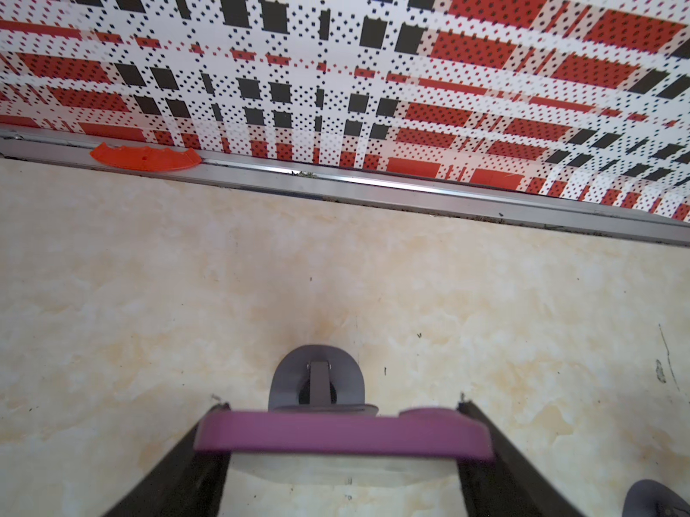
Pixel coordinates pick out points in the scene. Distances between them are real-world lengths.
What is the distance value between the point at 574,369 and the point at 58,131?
2.019ft

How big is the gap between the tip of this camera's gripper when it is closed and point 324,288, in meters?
0.200

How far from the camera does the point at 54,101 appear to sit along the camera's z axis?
29.9cm

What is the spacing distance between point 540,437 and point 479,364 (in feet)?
0.253

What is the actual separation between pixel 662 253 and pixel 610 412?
21.9 cm

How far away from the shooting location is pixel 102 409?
0.760 feet

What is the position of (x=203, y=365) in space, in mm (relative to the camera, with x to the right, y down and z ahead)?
(-123, 87, 253)

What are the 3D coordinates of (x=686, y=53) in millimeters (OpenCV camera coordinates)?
(282, -159, 241)

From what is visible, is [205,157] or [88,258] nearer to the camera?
[88,258]

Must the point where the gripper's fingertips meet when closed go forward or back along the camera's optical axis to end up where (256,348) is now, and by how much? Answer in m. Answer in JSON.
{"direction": "forward", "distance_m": 0.169}

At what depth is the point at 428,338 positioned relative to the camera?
0.289 m

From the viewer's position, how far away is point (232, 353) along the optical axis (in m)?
0.260

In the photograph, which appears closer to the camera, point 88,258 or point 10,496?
point 10,496

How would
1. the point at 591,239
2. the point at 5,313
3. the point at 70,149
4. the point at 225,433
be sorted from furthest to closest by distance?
the point at 591,239 > the point at 70,149 > the point at 5,313 > the point at 225,433

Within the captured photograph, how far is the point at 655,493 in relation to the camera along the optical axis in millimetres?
268

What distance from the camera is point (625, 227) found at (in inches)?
15.49

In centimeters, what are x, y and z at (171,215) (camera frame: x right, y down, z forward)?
(-17.8, -4.1, 29.6)

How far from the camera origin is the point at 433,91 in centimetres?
28.5

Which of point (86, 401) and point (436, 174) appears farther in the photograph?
point (436, 174)

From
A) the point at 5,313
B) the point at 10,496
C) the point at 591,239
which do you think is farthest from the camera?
the point at 591,239

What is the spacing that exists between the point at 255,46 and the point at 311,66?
0.049 meters

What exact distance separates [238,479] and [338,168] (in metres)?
0.313

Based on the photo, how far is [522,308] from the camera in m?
0.315

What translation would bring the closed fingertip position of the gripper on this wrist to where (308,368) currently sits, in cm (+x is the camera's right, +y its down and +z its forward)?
(-3.1, 4.0, 16.2)

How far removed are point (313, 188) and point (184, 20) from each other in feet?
0.593

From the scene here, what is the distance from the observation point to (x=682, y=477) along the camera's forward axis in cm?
27.7

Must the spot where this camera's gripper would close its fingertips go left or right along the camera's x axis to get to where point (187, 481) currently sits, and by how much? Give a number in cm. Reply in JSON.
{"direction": "left", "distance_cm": 3.5}
